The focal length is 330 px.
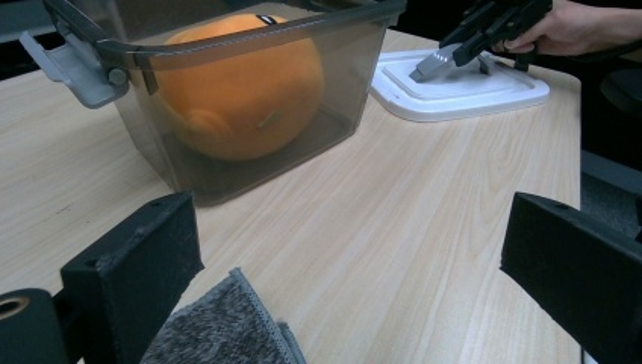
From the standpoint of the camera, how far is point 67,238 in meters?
0.226

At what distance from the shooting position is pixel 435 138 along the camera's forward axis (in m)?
0.344

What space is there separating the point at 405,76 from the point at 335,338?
34.2cm

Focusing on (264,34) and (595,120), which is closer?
(264,34)

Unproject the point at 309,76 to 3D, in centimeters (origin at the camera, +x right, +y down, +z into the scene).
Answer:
(-0.7, -7.7, 24.1)

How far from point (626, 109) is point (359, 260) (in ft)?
1.141

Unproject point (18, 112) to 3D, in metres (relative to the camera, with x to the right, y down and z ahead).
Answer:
(-0.312, -0.071, 0.338)

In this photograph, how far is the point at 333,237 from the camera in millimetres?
240

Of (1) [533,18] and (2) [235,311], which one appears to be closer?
(2) [235,311]

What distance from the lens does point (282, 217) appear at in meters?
0.252

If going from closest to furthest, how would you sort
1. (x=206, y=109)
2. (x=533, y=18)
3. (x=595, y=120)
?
(x=206, y=109) < (x=533, y=18) < (x=595, y=120)

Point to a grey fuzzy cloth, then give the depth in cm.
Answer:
(220,326), 15.8 cm

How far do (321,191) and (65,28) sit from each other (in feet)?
0.687

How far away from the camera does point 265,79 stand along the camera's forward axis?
21.5 cm

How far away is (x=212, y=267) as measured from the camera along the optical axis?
0.216 m

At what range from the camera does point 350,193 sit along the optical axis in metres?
0.276

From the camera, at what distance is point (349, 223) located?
0.823 ft

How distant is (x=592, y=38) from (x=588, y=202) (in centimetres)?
112.7
